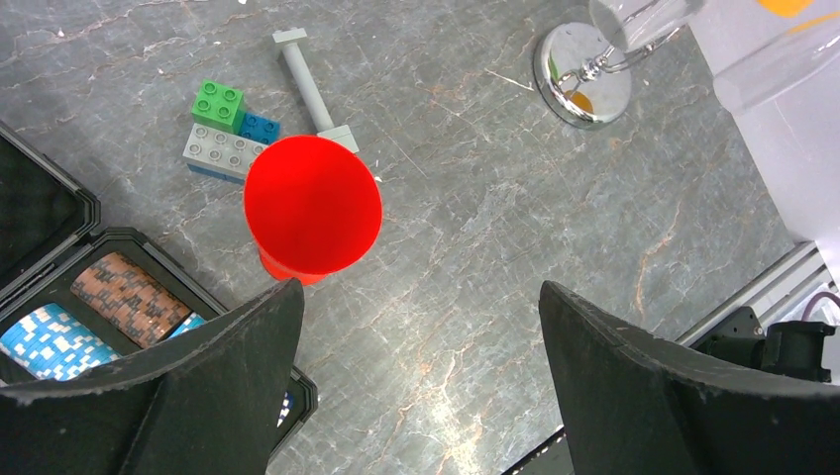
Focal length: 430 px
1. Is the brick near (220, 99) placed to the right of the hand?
No.
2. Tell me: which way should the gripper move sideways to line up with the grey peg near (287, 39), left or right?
left
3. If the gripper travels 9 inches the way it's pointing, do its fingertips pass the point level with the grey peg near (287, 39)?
No.
